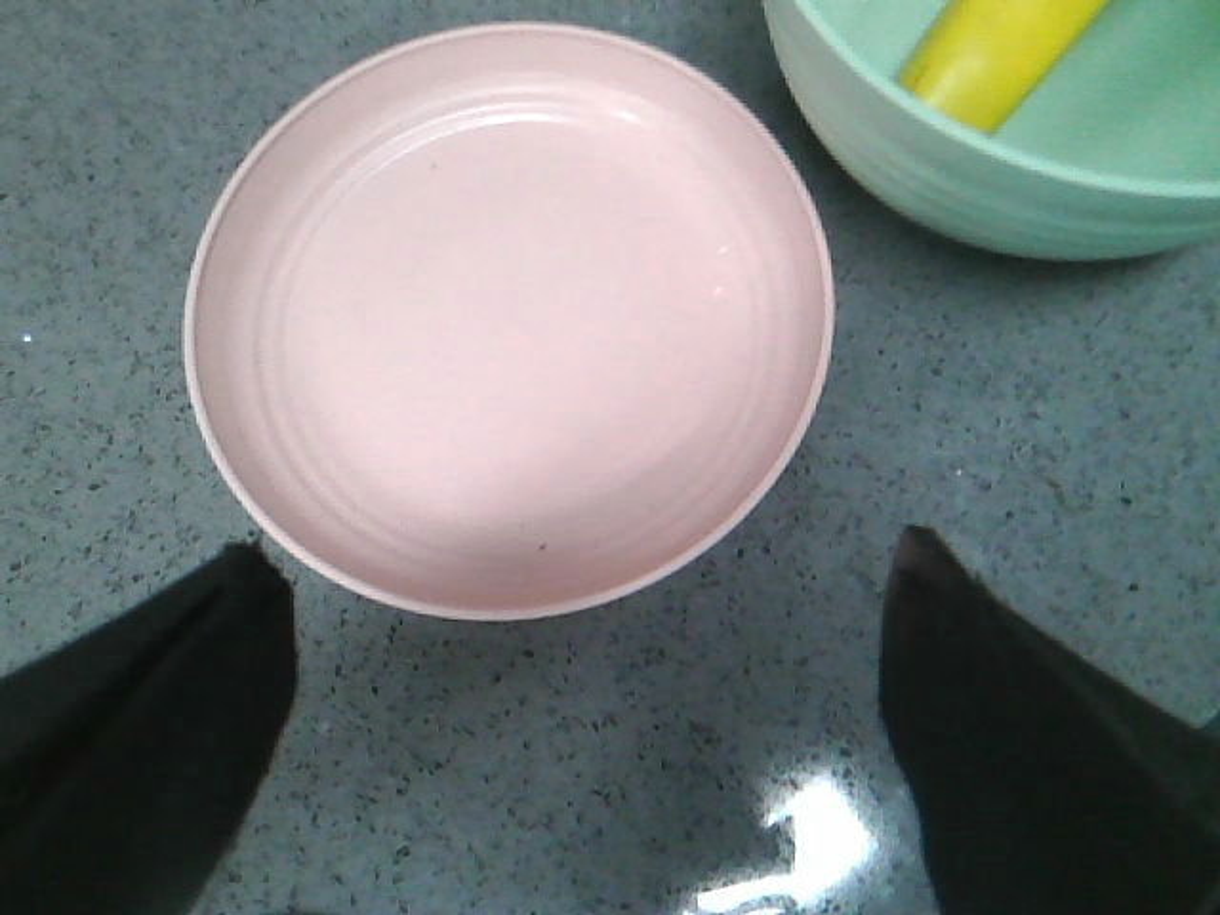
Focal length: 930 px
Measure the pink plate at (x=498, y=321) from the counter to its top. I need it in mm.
26 millimeters.
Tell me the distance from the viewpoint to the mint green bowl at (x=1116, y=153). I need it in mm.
311 millimeters.
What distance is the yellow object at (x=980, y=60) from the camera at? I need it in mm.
286 millimeters.
